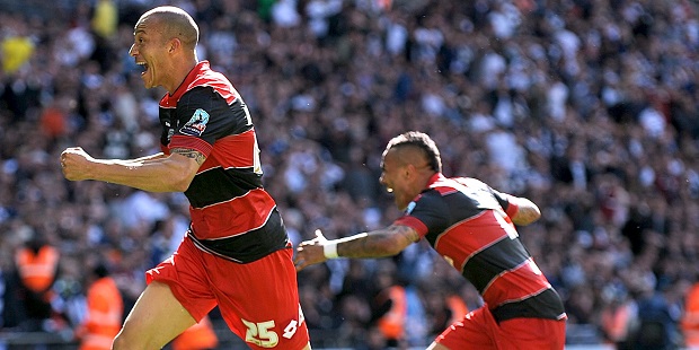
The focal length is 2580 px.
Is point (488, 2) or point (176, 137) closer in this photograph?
point (176, 137)

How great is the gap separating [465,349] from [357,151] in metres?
22.3

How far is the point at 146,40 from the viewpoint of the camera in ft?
48.7

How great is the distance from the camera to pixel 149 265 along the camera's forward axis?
30547 mm

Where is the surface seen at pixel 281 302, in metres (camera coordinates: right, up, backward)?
(-0.41, -0.76, -15.58)

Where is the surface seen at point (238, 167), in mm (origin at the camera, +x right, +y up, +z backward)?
(-644, 43, -14992)

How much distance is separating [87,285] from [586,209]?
16489 mm

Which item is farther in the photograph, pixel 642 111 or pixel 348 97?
pixel 642 111

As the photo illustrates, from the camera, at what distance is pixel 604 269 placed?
4169cm

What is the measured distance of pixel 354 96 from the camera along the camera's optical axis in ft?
136

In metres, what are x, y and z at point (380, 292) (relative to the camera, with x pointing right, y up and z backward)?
(0.38, -1.46, -31.97)

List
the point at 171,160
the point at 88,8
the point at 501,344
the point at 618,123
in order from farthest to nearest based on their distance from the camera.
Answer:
the point at 618,123, the point at 88,8, the point at 501,344, the point at 171,160

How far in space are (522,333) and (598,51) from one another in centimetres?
3654

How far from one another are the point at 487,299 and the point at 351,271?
655 inches

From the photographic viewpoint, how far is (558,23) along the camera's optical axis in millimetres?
52250

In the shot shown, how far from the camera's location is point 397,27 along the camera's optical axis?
149ft

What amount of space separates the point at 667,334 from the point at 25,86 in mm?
9070

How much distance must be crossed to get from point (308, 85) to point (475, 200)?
24.6m

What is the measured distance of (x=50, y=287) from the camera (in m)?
28.4

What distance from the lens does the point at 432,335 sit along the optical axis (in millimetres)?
32531

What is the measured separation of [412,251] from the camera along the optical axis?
36.5 metres

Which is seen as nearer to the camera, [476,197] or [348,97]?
[476,197]

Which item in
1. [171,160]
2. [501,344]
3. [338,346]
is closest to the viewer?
[171,160]
